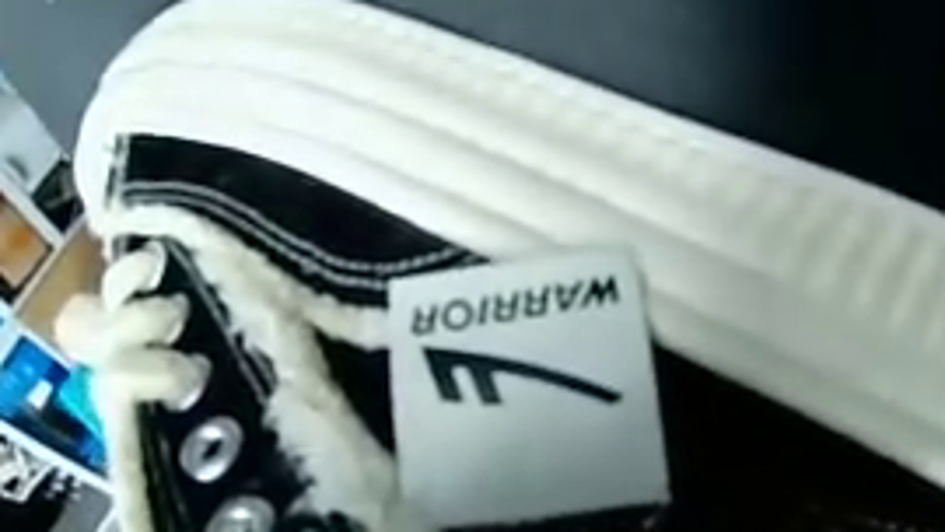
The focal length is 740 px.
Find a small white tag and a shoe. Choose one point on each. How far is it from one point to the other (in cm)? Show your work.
Small white tag: pixel (526, 397), depth: about 9.5 cm
Shoe: pixel (890, 390), depth: about 8.6 cm
Gap in the image plane: about 4.7 cm
Depth gap = 9.5 - 8.6 = 0.9 cm
Straight-line distance = sqrt(gap in the image plane^2 + depth gap^2) = sqrt(4.7^2 + 0.9^2) = 4.8 cm
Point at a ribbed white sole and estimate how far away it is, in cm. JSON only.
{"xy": [813, 285], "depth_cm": 9.4}
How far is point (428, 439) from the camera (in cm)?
9.6
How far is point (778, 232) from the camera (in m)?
0.098
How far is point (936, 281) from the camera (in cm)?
9.1
